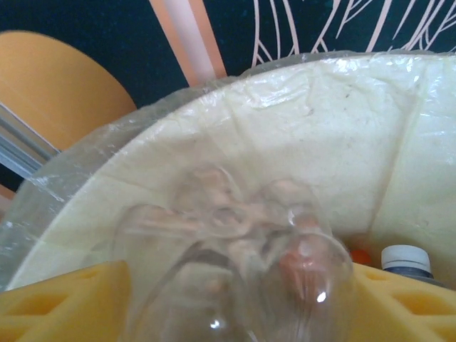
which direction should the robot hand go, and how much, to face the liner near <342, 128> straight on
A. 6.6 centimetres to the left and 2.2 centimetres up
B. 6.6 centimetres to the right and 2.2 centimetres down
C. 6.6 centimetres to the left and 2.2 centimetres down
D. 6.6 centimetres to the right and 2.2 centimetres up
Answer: D. 6.6 centimetres to the right and 2.2 centimetres up
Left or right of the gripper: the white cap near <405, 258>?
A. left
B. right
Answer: B. right
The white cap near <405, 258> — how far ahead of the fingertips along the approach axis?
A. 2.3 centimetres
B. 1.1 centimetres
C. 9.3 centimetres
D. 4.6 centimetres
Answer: C. 9.3 centimetres
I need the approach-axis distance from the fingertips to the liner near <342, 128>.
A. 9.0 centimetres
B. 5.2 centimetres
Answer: A. 9.0 centimetres
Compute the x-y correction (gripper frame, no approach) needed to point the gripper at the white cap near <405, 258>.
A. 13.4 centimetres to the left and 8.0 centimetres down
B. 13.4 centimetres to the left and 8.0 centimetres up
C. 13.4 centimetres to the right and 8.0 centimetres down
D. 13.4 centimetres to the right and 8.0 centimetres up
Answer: C. 13.4 centimetres to the right and 8.0 centimetres down
